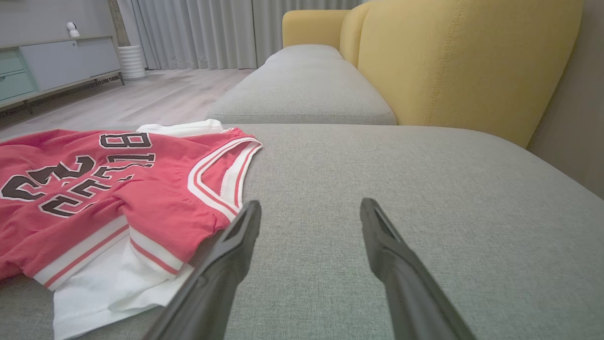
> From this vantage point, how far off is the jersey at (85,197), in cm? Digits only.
25.9
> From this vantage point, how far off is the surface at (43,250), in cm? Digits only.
18.0
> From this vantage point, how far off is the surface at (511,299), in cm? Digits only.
17.2
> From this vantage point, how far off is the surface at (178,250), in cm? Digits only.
17.5
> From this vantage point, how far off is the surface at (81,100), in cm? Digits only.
231.4
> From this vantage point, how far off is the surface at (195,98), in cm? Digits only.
225.4
